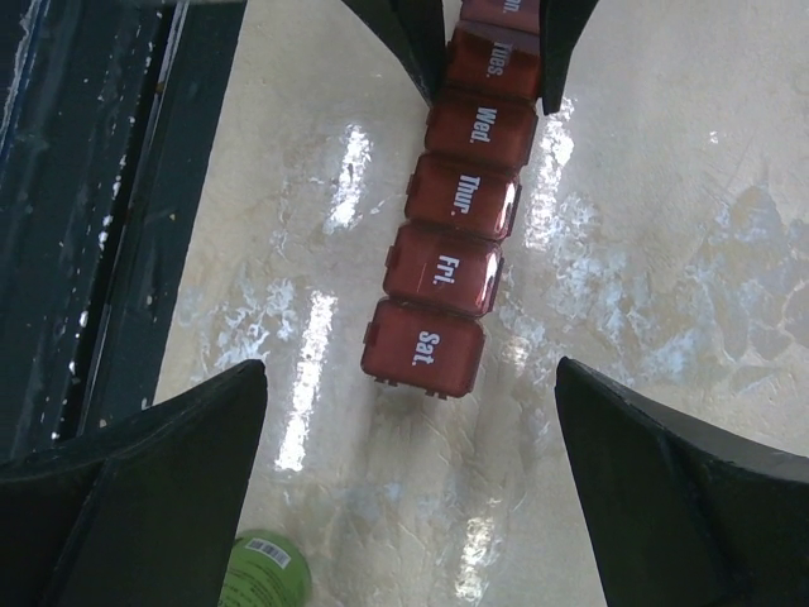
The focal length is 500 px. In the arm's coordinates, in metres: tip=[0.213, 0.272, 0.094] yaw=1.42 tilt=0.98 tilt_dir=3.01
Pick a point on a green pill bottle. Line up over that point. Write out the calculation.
Green pill bottle: at (268, 574)
Spot straight below the gripper: (412, 369)
Gap right in the image ≈ -0.058 m
Gap up in the image ≈ -0.083 m
Image right, in the arm's axes = (cos(yaw), sin(yaw)) = (cos(1.42), sin(1.42)) = (0.150, 0.989)
Image up, in the arm's axes = (-sin(yaw), cos(yaw)) = (-0.989, 0.150)
Move = gap right * image right + gap up * image up = -0.058 * (0.150, 0.989) + (-0.083) * (-0.989, 0.150) = (0.073, -0.070) m
Target = tip + move = (0.213, 0.272) + (0.073, -0.070) = (0.286, 0.202) m
Length of the move = sqrt(0.073^2 + (-0.070)^2) = 0.101 m
Lined up already (within 0.02 m)? 0.101 >= 0.02, so no
